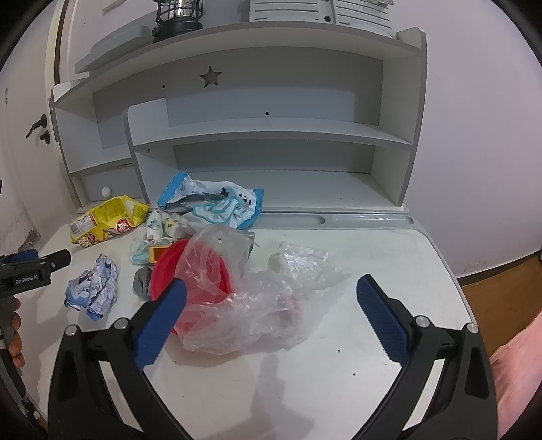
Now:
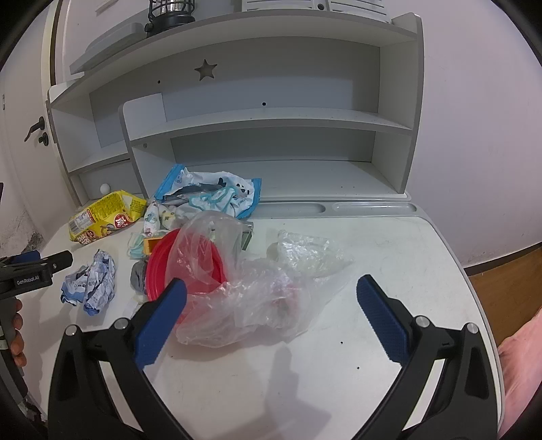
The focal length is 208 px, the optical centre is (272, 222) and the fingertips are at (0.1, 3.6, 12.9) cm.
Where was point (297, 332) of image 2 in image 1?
[297, 341]
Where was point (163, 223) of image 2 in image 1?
[166, 231]
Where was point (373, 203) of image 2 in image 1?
[371, 216]
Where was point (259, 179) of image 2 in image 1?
[261, 190]
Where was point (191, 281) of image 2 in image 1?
[198, 291]
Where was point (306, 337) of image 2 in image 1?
[304, 345]
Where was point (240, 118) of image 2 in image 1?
[244, 129]
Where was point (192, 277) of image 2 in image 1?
[200, 288]
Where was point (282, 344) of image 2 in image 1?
[282, 351]
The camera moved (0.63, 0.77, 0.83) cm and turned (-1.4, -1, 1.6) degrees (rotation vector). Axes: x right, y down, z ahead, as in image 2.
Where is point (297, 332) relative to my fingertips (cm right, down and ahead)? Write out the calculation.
Same point in image 1: (297, 341)
Lens distortion: too large to triangulate
Depth by eye ≈ 16.2 cm
Right of the camera ≈ 2.1 cm
Down from the camera ≈ 9.6 cm
Offset = (right, down, depth) - fingertips = (2.1, 9.6, 16.2) - (0.1, 3.6, 12.9) = (2.0, 6.0, 3.3) cm
Is that point where the fingertips would close? no
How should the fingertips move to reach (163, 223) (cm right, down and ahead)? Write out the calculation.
Same point in image 1: (166, 231)
Lens distortion: too large to triangulate
Depth by eye ≈ 24.8 cm
Right of the camera ≈ -14.5 cm
Down from the camera ≈ 0.2 cm
Offset = (right, down, depth) - fingertips = (-14.5, 0.2, 24.8) - (0.1, 3.6, 12.9) = (-14.6, -3.4, 11.9) cm
Is that point where the fingertips would close? no
